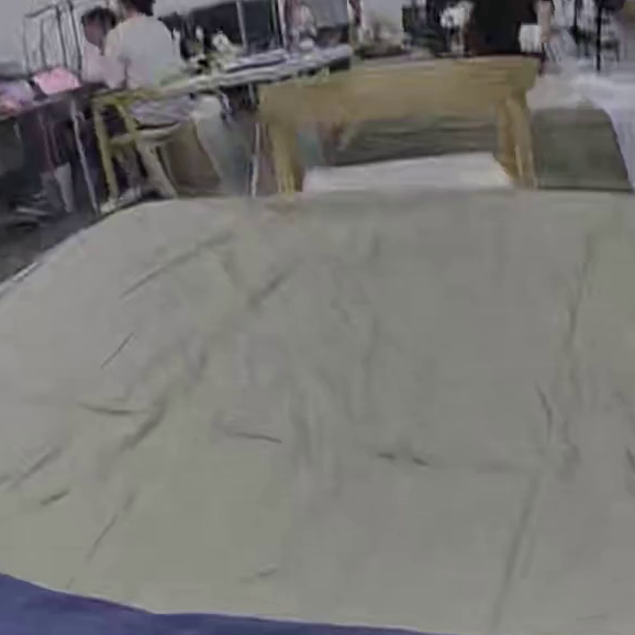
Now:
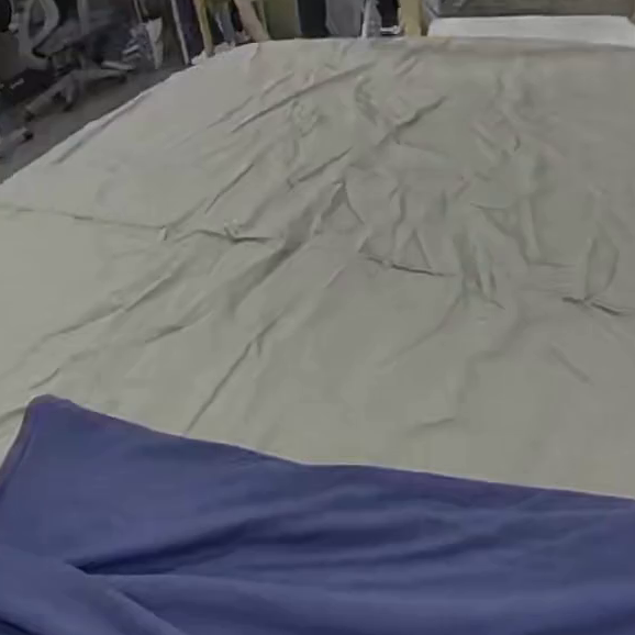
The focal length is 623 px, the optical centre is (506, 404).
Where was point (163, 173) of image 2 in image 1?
[53, 344]
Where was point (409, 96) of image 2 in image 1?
[270, 260]
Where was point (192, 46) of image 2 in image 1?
[100, 192]
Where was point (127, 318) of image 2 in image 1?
[21, 486]
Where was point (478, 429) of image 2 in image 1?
[297, 576]
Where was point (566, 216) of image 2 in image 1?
[391, 374]
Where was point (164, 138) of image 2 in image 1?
[56, 308]
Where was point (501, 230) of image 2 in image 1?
[333, 392]
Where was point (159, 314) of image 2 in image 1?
[46, 483]
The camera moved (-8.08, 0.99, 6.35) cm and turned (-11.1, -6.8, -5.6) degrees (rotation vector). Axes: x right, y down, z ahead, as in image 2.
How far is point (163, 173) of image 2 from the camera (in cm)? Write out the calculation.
Match in image 1: (53, 344)
Lens distortion: too large to triangulate
Depth ≈ 62.6 cm
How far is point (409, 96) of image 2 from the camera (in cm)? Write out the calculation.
Match in image 1: (270, 260)
Lens distortion: too large to triangulate
Depth ≈ 73.9 cm
